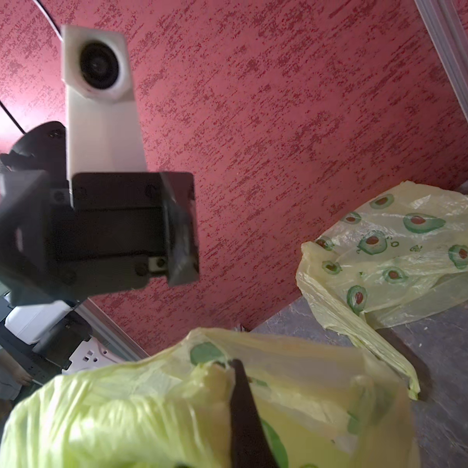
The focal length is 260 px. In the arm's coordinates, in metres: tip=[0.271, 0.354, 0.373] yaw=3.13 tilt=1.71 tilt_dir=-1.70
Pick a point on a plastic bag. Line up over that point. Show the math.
Plastic bag: at (133, 413)
Spot straight below the gripper: below the picture
Error right in the picture ≈ -0.006 m
Error up in the picture ≈ -0.027 m, after correcting for the viewing angle (in raw pixels, the point is above the landing spot)
Picture right, in the arm's axes = (cos(yaw), sin(yaw)) = (cos(3.13), sin(3.13)) = (-1.000, 0.012)
Picture up, in the arm's axes = (-sin(yaw), cos(yaw)) = (-0.012, -1.000)
Move = error right * picture right + error up * picture up = -0.006 * (-1.000, 0.012) + (-0.027) * (-0.012, -1.000) = (0.006, 0.027) m
Target = tip + move = (0.271, 0.354) + (0.006, 0.027) = (0.277, 0.381) m
Length of the move = sqrt(0.006^2 + 0.027^2) = 0.028 m
Lined up before the move (within 0.02 m)? 0.028 >= 0.02, so no
